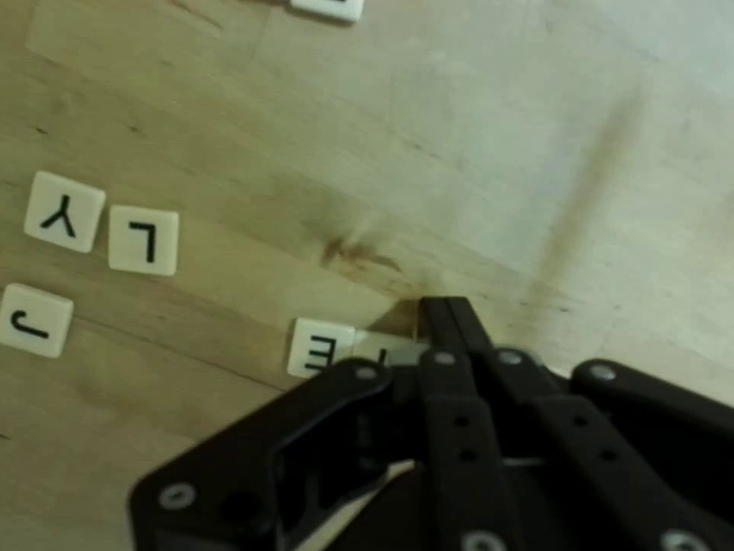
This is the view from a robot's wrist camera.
Estimate the camera's range to the surface at <634, 462>.
A. 0.088 meters B. 0.155 meters
-> A
Estimate the distance between the camera and the surface at <655, 296>.
A. 0.126 meters B. 0.183 meters C. 0.268 meters
-> B
Does the surface at <307, 223> lie beyond 0.088 meters of the camera?
A. No B. Yes
-> B
Please determine how far apart the surface at <124, 363> and the surface at <634, 462> are.
A. 0.144 meters B. 0.079 meters
-> A
Distance of the surface at <230, 281> from the lens?
A. 0.168 meters B. 0.431 meters C. 0.105 meters D. 0.269 meters
-> A
How much distance separates the camera from the surface at <1, 522>?
A. 0.182 meters B. 0.427 meters C. 0.279 meters
-> A
Give me the range from the camera to the surface at <124, 363>.
A. 0.072 meters B. 0.172 meters C. 0.046 meters D. 0.111 meters
-> B
please estimate depth for the surface at <615, 110>
A. 0.339 meters B. 0.166 meters C. 0.690 meters
-> B
